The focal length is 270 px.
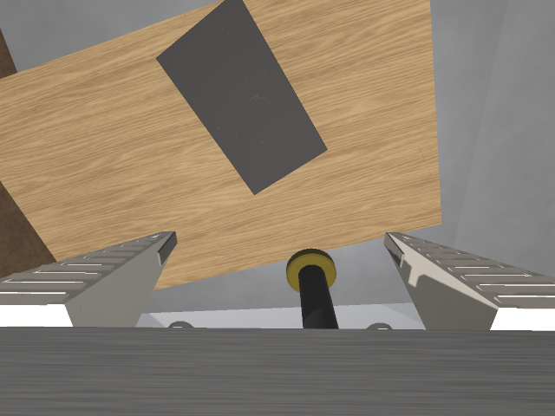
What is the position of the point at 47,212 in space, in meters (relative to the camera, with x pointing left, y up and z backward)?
(0.395, -0.008, -0.457)

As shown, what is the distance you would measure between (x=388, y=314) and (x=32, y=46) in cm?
167.1

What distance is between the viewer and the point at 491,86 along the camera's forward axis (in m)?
0.374

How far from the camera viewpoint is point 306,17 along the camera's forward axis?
34.6 cm

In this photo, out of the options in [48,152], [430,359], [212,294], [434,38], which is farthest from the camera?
[212,294]

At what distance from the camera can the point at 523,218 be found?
45.2cm

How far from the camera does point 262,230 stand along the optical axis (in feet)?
1.528

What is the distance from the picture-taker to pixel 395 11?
0.342m

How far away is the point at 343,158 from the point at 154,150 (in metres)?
0.294

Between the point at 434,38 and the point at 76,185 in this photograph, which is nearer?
the point at 434,38

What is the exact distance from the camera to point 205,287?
0.515 metres

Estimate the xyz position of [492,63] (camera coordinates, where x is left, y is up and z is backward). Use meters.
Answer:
(-0.294, 0.197, -0.364)

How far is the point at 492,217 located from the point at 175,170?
53.4 centimetres

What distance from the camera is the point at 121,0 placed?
13.45 inches

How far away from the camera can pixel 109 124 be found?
1.312 feet

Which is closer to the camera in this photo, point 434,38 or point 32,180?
point 434,38

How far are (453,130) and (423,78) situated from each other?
0.092 metres

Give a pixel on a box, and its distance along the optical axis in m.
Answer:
(242, 95), 0.351 m
